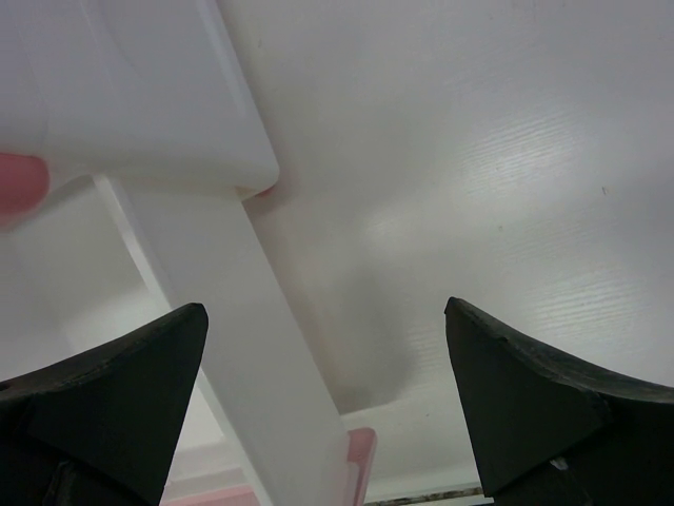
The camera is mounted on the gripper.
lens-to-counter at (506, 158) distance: 37.8 cm
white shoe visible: No
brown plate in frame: No
